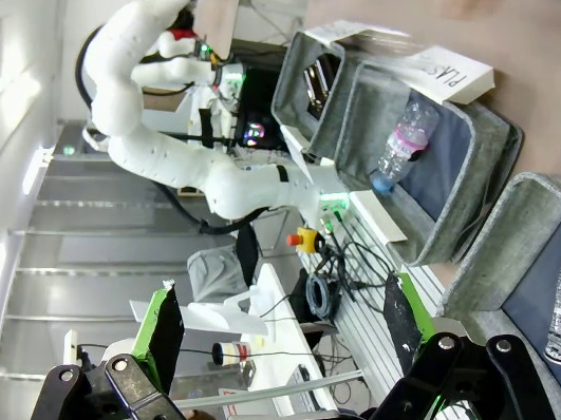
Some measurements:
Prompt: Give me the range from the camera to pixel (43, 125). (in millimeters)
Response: 4093 millimeters, roughly.

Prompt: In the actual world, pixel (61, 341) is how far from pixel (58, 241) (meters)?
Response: I'd say 1.167 meters.

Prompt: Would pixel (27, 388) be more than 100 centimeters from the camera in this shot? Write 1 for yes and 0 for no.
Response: 1

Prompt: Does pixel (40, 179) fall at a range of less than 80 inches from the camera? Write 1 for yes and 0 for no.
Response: 0

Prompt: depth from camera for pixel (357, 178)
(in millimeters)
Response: I'd say 700 millimeters.

